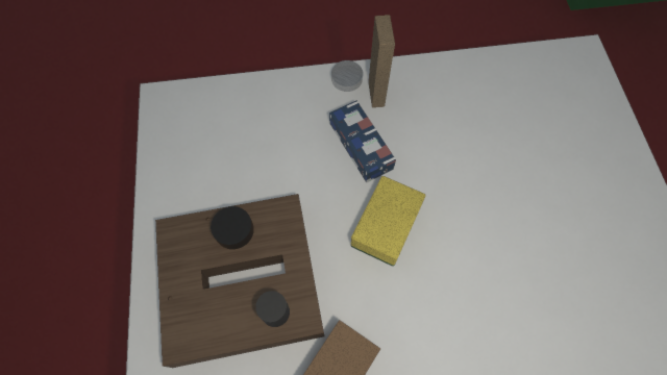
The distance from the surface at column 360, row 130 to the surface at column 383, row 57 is 110 millimetres.
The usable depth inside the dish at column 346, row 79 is 11 millimetres.
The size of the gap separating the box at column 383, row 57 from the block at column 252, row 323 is 194 millimetres.
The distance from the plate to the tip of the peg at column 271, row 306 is 41 millimetres.
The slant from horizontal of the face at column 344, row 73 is 0 degrees.
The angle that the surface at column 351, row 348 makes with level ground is 0 degrees.
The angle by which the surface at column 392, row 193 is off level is 0 degrees.
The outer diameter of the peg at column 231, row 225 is 52 millimetres.
